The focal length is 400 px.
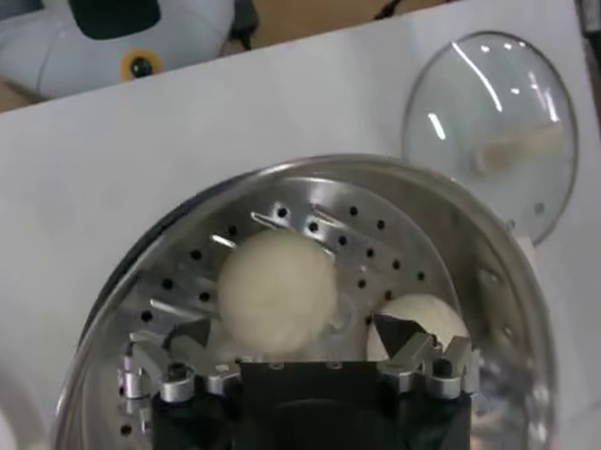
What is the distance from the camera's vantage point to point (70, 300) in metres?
0.352

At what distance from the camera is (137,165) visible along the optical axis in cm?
37.4

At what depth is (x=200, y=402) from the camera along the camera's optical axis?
139 mm

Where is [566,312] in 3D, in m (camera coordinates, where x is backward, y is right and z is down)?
(-0.590, 0.378, 0.125)

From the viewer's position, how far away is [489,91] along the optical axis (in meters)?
0.533

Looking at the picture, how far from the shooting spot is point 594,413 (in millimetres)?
596

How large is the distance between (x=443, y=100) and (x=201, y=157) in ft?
1.004

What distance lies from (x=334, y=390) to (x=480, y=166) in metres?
0.452

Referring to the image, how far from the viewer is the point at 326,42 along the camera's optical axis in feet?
1.471

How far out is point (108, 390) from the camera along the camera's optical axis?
0.763 feet

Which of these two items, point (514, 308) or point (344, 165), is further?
point (514, 308)

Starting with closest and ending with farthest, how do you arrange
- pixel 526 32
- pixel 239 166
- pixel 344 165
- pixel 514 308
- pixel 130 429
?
pixel 344 165 → pixel 130 429 → pixel 514 308 → pixel 239 166 → pixel 526 32

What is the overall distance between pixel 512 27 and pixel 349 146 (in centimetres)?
29.4

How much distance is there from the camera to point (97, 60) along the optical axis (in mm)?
808

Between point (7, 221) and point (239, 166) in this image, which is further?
point (239, 166)

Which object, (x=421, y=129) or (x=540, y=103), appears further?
(x=540, y=103)

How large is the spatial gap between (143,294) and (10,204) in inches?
7.69

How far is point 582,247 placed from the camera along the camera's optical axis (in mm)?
599

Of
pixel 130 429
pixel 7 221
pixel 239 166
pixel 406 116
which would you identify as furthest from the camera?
pixel 406 116

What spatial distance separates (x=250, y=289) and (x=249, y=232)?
0.167 ft

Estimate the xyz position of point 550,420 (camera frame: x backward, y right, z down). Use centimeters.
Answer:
(-27.4, 16.6, 13.0)

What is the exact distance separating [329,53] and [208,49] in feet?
1.853

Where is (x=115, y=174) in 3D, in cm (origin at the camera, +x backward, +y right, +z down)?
(-36.6, -17.3, -4.7)
